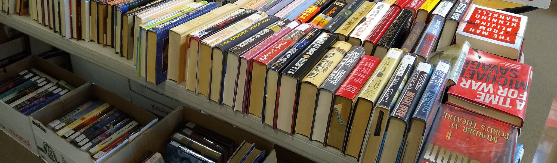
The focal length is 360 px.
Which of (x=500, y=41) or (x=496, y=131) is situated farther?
(x=500, y=41)

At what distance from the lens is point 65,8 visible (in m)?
1.27

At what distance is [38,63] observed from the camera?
1.85 meters

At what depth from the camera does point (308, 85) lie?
2.85 ft

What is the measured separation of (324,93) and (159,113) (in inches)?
49.5

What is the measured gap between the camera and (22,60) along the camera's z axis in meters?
1.80

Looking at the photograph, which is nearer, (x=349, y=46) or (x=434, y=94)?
(x=434, y=94)

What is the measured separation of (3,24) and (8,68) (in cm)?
21

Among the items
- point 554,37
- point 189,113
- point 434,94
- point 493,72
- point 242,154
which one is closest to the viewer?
point 434,94

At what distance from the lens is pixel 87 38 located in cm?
130

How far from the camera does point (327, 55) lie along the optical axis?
984 millimetres

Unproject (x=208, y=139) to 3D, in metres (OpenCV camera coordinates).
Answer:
(-0.28, 0.23, 1.41)

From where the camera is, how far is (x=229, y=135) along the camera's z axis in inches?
56.2

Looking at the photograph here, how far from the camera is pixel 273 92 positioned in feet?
3.05

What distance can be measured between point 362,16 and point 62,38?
43.1 inches

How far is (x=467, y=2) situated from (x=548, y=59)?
8.06 feet

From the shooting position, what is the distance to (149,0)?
4.12 feet

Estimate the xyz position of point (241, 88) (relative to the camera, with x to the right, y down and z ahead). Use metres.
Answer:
(-0.10, 0.02, 0.97)

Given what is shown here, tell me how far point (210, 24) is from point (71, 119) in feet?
2.86

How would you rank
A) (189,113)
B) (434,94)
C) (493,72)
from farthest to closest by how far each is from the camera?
(189,113) > (493,72) > (434,94)

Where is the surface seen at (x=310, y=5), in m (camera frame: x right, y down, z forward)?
(0.12, -0.28, 1.33)

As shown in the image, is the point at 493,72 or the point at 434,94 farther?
the point at 493,72

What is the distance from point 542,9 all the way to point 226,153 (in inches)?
184
